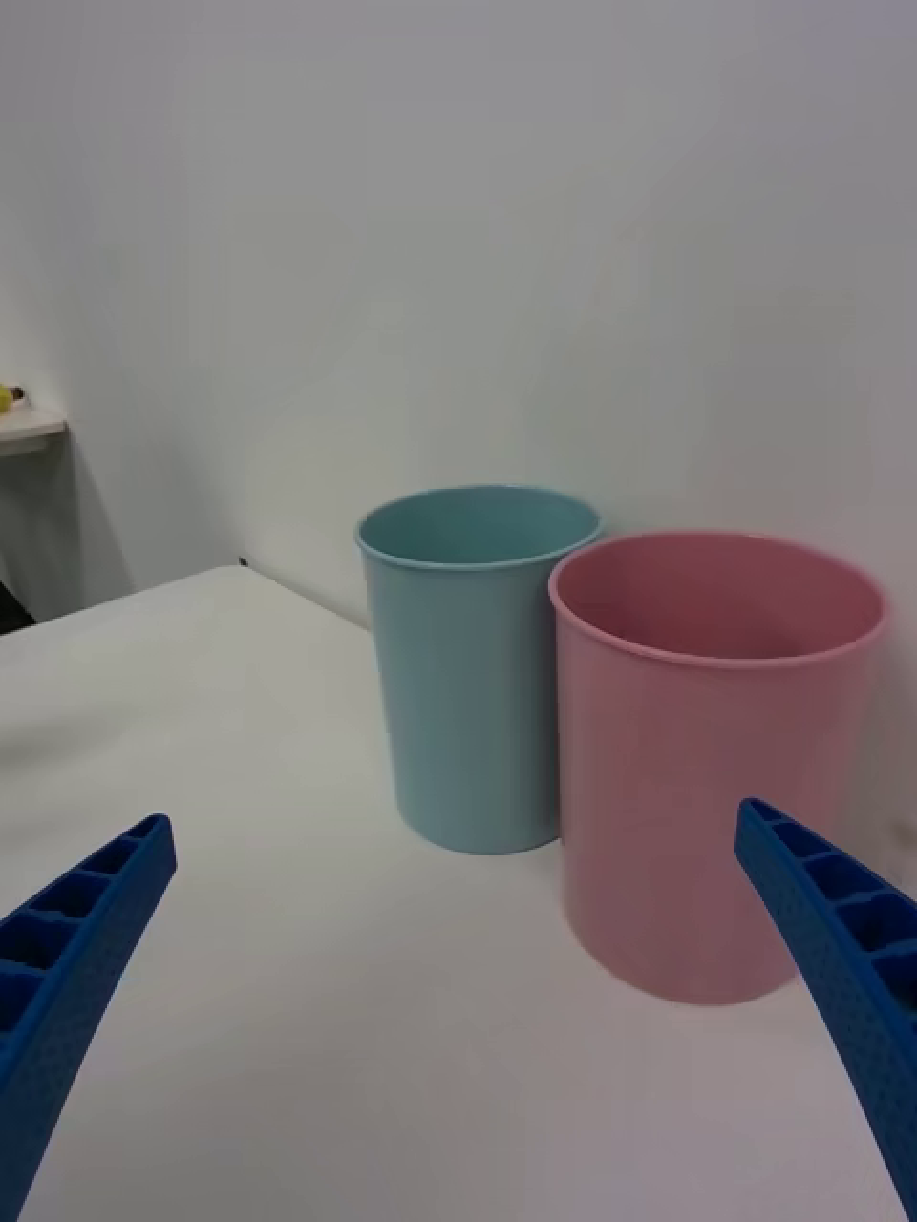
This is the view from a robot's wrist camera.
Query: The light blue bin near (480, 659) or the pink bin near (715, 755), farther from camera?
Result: light blue bin
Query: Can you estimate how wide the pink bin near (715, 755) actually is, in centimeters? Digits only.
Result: 14.7
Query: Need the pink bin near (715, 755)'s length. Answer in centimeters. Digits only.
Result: 26.7
